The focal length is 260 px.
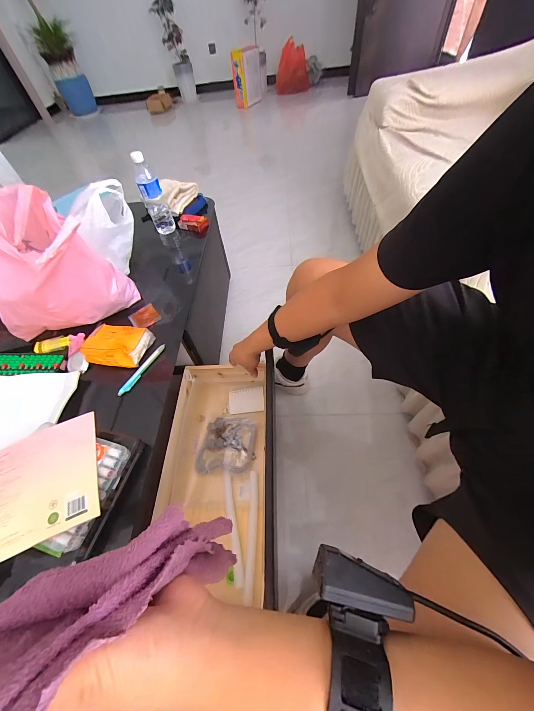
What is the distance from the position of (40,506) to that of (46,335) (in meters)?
0.429

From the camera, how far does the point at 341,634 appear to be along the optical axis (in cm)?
17.9

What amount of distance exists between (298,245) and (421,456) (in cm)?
109.3

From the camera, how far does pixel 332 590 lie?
191 mm

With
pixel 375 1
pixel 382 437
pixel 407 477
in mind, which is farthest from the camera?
pixel 375 1

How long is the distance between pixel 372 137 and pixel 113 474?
143.1 cm

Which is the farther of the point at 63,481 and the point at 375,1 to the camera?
the point at 375,1

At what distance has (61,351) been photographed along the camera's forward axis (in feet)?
2.020

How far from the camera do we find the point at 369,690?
0.152 meters

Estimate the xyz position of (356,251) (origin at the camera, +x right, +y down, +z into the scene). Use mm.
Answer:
(433, -508, 1285)

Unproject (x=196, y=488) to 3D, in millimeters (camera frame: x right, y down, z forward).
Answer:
(-172, 322, 641)

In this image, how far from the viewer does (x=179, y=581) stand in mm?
200

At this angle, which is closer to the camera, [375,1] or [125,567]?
[125,567]

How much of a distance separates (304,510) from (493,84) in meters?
1.536

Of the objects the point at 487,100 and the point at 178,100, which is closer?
the point at 487,100

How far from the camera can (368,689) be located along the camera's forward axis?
0.152 metres

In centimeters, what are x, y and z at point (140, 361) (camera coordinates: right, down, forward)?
(-27.9, 1.3, 58.5)

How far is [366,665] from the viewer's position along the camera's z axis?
161 mm

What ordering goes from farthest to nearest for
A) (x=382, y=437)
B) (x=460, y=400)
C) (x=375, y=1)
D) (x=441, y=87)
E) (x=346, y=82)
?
(x=346, y=82) > (x=375, y=1) > (x=441, y=87) > (x=382, y=437) > (x=460, y=400)

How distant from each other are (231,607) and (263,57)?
2.555 meters

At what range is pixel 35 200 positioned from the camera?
0.549m

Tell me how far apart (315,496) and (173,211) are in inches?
39.26

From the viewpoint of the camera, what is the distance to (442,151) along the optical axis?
87.9 cm
